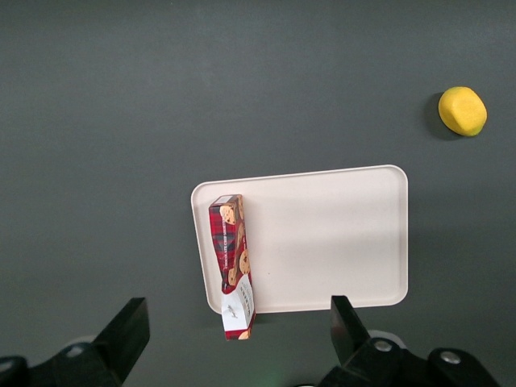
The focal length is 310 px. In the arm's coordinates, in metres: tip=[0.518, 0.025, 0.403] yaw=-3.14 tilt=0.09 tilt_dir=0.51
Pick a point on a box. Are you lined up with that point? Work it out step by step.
Box: pixel (230, 241)
Going straight down, the gripper lands at: (269, 180)
Error right in the image ≈ -0.059 m
Error up in the image ≈ -0.085 m
Image right, in the arm's axes = (cos(yaw), sin(yaw)) = (cos(-3.14), sin(-3.14)) = (-1.000, -0.002)
Image up, in the arm's axes = (-sin(yaw), cos(yaw)) = (0.002, -1.000)
Move = error right · image right + error up · image up = -0.059 · (-1.000, -0.002) + (-0.085) · (0.002, -1.000) = (0.059, 0.085) m
New position = tip + move = (0.518, 0.025) + (0.059, 0.085) = (0.577, 0.110) m
Length of the move = √(0.059² + 0.085²) = 0.103 m
Lined up (within 0.02 m)? 0.103 ≥ 0.02, so no
